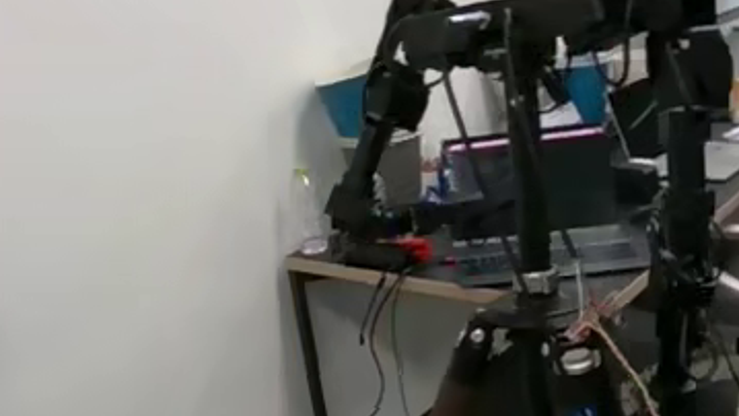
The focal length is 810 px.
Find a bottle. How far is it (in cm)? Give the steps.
Position in the image: (309, 223)
Edge pixels: (298, 167), (316, 254)
Apparent size = sqrt((316 - 298)^2 + (254 - 167)^2) = 89 px
True size ≈ 20.4 cm
Distance from the camera = focal length * true size / apparent size = 810 * 20.4 / 89 = 185.7 cm
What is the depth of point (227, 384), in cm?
181.7
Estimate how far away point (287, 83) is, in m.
1.802
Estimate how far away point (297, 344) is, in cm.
196.5
